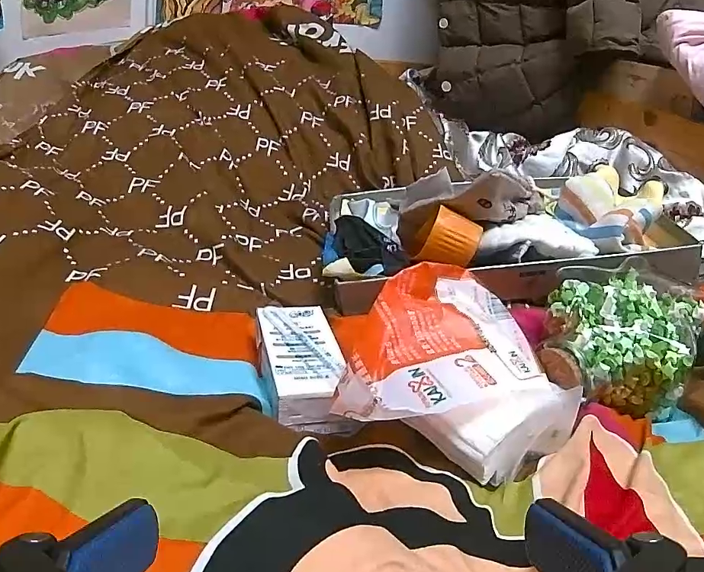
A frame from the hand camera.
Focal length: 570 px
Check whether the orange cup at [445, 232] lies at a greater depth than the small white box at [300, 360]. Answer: yes
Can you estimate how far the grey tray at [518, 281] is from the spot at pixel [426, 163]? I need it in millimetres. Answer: 352 millimetres
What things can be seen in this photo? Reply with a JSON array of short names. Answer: ["brown patterned cover", "colourful bedspread", "white box", "orange and white plastic packet", "clear container of green pieces", "grey tray of clothes", "orange cup-shaped item", "dark quilted jacket", "gripper fingers"]
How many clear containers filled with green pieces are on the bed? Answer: There is one clear container filled with green pieces.
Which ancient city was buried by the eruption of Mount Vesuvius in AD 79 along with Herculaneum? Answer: Pompeii
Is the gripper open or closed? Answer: Wide open
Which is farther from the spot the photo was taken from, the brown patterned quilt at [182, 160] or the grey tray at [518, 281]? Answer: the brown patterned quilt
